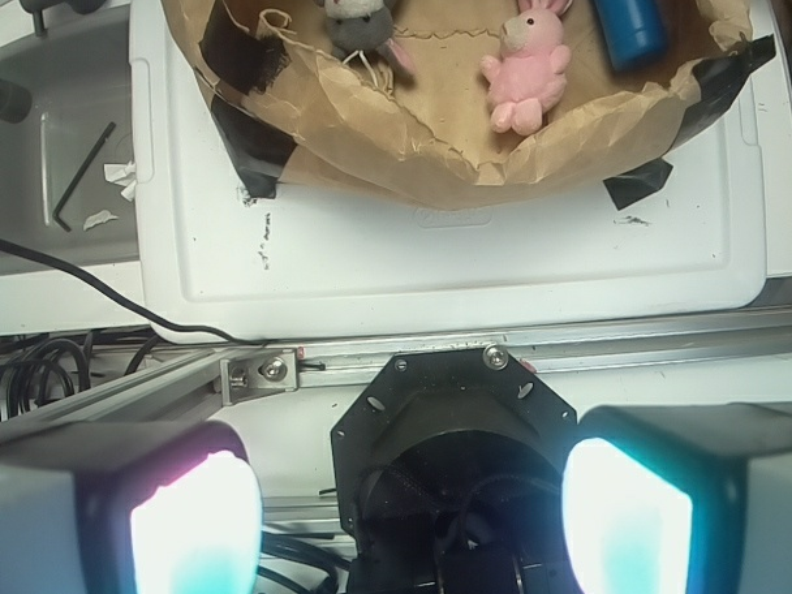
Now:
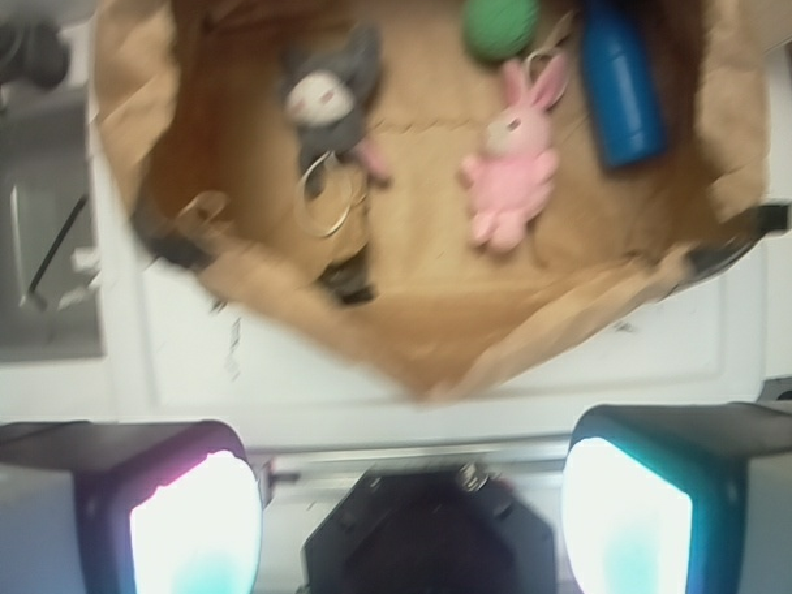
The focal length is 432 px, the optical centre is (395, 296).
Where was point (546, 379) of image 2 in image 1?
[561, 267]
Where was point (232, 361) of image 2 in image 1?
[263, 254]
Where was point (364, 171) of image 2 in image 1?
[391, 69]
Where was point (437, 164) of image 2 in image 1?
[458, 68]
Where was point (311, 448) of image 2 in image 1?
[337, 337]
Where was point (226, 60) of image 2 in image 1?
out of view
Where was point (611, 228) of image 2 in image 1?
hidden
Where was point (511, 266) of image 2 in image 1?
hidden
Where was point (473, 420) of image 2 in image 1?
[492, 307]
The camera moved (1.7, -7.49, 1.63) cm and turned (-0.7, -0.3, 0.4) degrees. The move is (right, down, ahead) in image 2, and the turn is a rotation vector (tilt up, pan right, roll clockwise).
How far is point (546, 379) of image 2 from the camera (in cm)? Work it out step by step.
In image 1: (561, 267)
Lens distortion: small
With the camera's turn undone = (561, 267) rotated by (0.7, 0.3, -0.4) degrees = (564, 260)
Shift in y = 260 - 379 = -119 px
Pixels from centre = 260 - 296 = -36 px
Depth = (focal length * move down - pixels from centre * move ahead) / shift = (432 * (-7.49) - (-36) * 1.63) / (-119) = (-3235.68 - (-58.68)) / (-119) = -3177 / (-119) = 26.7 cm
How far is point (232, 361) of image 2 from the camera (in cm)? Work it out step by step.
In image 1: (263, 254)
Lens distortion: small
With the camera's turn undone = (263, 254) rotated by (0.7, 0.3, -0.4) degrees = (265, 250)
Shift in y = 250 - 361 = -111 px
Pixels from centre = 250 - 296 = -46 px
Depth = (focal length * move down - pixels from centre * move ahead) / shift = (432 * (-7.49) - (-46) * 1.63) / (-111) = (-3235.68 - (-74.98)) / (-111) = -3160.7 / (-111) = 28.5 cm
